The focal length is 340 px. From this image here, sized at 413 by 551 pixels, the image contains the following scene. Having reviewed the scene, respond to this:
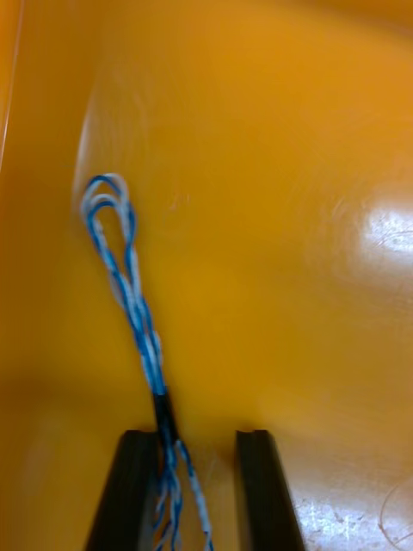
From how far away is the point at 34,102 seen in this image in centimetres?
8.8

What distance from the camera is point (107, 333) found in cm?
9.8

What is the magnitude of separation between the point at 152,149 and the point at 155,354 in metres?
0.057

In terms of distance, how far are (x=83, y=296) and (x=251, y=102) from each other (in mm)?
70

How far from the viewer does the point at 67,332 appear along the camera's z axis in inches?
3.84

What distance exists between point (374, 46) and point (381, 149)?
26mm

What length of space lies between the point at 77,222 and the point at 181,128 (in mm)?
38

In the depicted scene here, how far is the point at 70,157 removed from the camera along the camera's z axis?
0.297 ft

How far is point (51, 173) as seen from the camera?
9.1 centimetres

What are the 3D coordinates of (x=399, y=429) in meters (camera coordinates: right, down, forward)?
(0.062, 0.048, 0.104)

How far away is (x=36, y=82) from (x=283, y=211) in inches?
2.90

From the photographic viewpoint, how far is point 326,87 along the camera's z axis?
8.9 cm

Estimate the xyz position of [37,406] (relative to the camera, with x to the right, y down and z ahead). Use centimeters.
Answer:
(-4.8, 3.9, 10.1)

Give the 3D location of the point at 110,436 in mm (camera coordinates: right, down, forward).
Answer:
(-27, 49, 103)

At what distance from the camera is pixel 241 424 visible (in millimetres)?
103

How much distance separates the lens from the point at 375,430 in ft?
0.342

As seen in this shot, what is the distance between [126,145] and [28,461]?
0.323ft

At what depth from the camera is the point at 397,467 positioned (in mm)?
106
